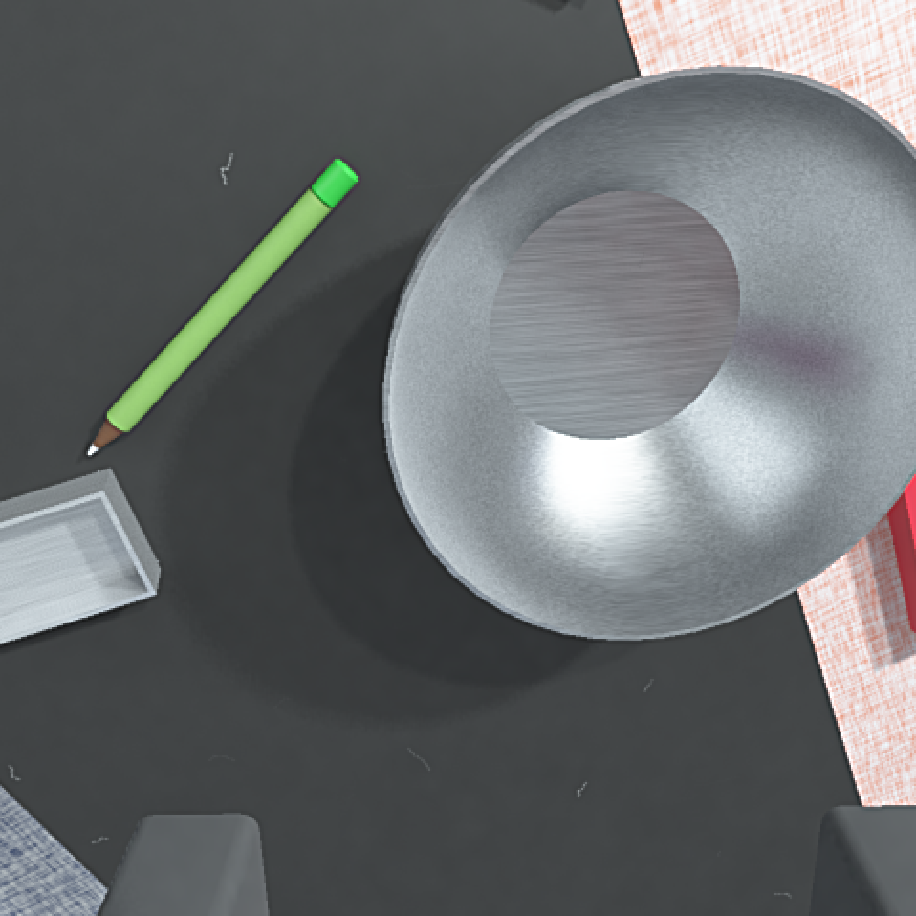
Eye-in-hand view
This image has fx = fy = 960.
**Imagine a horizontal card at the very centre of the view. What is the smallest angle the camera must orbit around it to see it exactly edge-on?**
62 deg.

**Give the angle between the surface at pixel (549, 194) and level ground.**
43 deg.

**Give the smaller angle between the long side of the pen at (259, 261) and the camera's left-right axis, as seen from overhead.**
45 deg.

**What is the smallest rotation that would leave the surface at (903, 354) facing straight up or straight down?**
65 deg.

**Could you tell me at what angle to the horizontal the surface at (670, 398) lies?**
0 deg.

